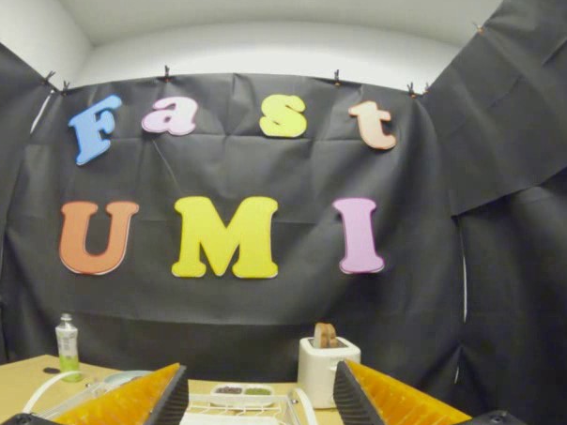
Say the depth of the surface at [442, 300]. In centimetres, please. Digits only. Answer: 98.4
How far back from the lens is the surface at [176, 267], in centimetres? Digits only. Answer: 93.0
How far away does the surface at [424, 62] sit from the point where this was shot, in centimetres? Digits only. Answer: 154.0
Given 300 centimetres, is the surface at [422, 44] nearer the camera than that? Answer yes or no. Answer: Yes.
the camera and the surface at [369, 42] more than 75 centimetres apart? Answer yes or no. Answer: Yes.
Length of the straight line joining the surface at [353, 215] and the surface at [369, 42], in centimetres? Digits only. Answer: 141.6
